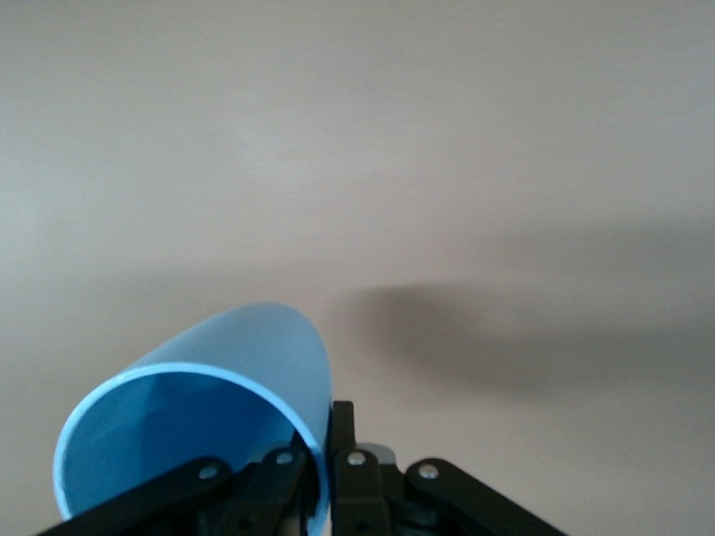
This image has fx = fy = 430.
depth check: the point at (x=305, y=357) beyond the point at (x=136, y=117)?

No

how far away is the point at (x=591, y=486) from the camera in this shot
Use inches. Roughly is fine. Don't use digits.

Twelve inches

Which sits closer to the camera, the point at (x=208, y=171) or the point at (x=175, y=407), in this frame?

The point at (x=175, y=407)

